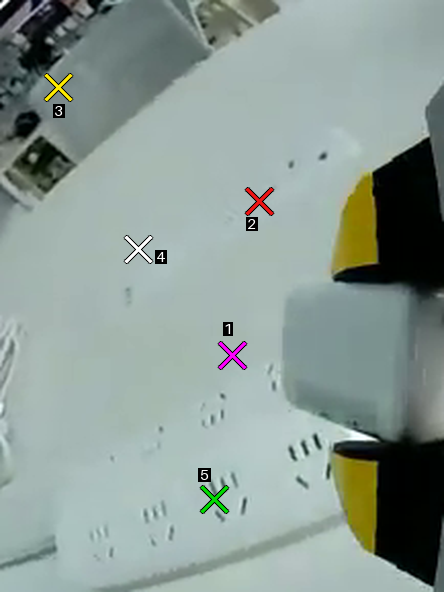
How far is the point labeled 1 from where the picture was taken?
approximately 11.4 inches
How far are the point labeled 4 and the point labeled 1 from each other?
approximately 8.9 inches
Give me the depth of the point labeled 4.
approximately 18.6 inches
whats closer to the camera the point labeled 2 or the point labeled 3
the point labeled 2
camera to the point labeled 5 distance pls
approximately 7.8 inches
